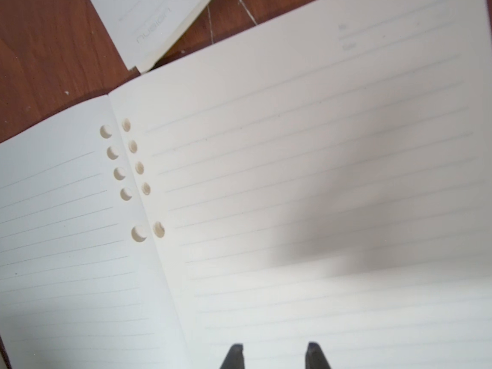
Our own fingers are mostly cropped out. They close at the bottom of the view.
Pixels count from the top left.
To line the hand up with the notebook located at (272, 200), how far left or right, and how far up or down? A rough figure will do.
The planar move that aligns the end effector with the notebook located at (272, 200) is 0 cm to the left and 3 cm up.
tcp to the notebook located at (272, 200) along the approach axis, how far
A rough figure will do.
To be level with the notebook located at (272, 200), the gripper must still advance 5 cm.
